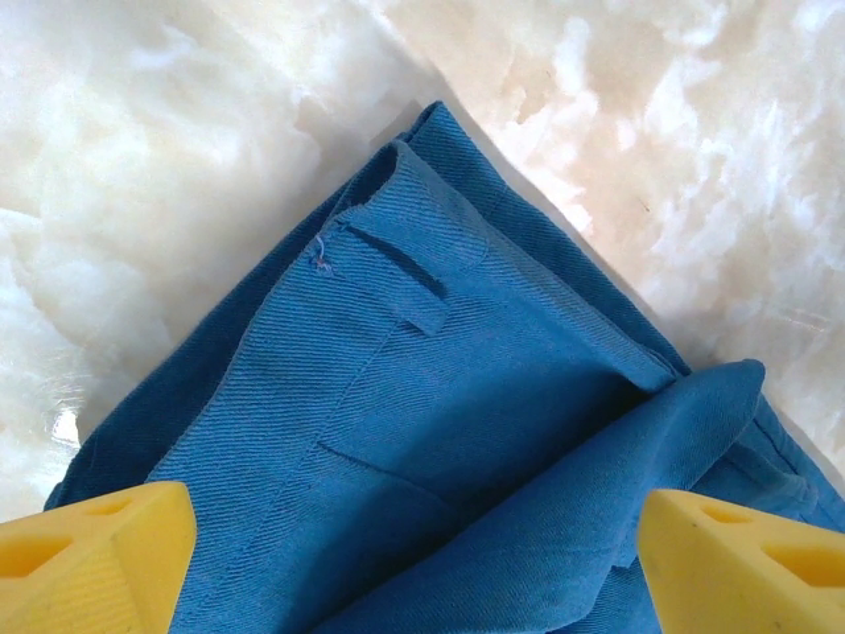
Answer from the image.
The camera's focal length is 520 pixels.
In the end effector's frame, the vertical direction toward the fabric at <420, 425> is down.
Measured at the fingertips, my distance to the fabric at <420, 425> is 102 mm.
